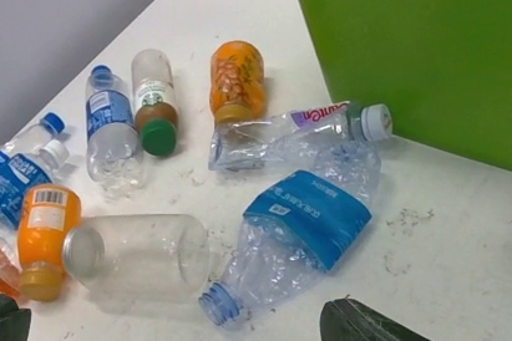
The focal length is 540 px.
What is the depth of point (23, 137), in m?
0.702
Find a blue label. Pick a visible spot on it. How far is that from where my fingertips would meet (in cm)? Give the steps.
Where the fingertips would meet: pixel (172, 305), depth ≈ 14.9 cm
Blue label: pixel (317, 209), depth ≈ 45.1 cm
Forward = object depth − fingertip depth = 45.1 − 14.9 = 30.2 cm
Right of the fingertips ≈ 11.5 cm
Down from the fingertips ≈ -4.3 cm
Distance = √(forward² + right² + down²) = √(30.2² + 11.5² + (-4.3)²) = 32.6 cm
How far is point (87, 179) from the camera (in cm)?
66.5
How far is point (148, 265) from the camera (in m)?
0.483
